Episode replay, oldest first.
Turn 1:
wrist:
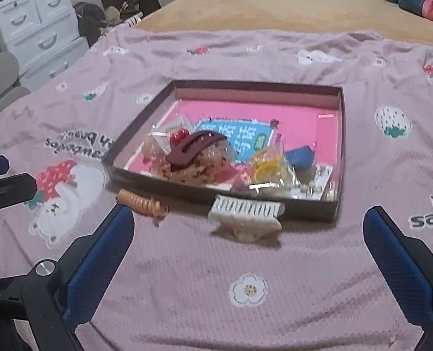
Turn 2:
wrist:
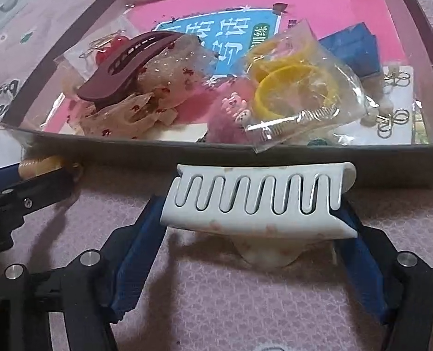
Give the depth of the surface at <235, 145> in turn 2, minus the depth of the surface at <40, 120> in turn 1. -16.9 inches.
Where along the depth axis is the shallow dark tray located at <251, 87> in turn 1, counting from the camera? Around 18.1 inches.
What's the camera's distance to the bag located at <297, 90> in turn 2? Around 4.3 inches.
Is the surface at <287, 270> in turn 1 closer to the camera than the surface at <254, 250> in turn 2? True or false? False.
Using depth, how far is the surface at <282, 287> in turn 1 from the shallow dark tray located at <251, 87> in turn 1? Around 13.0 inches.
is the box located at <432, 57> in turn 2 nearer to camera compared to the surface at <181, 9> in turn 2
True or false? True.
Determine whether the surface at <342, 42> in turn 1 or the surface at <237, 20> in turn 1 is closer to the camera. The surface at <342, 42> in turn 1.
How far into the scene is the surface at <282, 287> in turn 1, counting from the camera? Around 9.8 inches.
